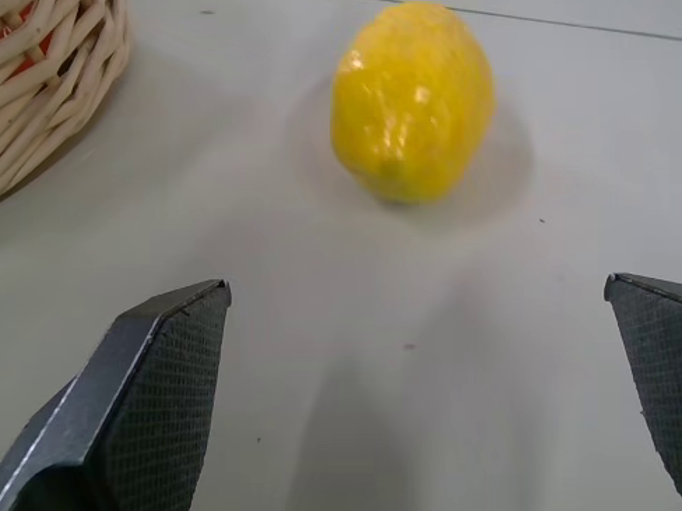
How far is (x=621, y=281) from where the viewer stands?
3.77 inches

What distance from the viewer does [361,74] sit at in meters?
0.154

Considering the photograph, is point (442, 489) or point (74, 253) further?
point (74, 253)

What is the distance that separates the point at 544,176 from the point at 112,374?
156 mm

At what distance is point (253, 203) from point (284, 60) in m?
0.082

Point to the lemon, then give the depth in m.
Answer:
(412,101), 0.148 m

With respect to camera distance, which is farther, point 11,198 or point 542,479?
point 11,198

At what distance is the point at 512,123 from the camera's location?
0.659 ft

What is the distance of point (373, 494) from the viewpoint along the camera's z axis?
116 millimetres

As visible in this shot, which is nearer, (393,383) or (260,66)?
(393,383)

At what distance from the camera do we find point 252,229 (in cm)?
17.0

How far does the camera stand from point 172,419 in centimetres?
7.3

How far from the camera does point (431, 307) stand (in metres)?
0.149

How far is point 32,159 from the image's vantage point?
0.179 metres

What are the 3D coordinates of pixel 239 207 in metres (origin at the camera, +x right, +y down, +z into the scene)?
(-0.032, -0.015, 0.177)

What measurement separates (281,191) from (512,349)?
0.089 meters

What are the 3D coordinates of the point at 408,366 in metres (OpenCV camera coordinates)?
(0.017, 0.028, 0.137)

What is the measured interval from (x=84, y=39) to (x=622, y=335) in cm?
18.4
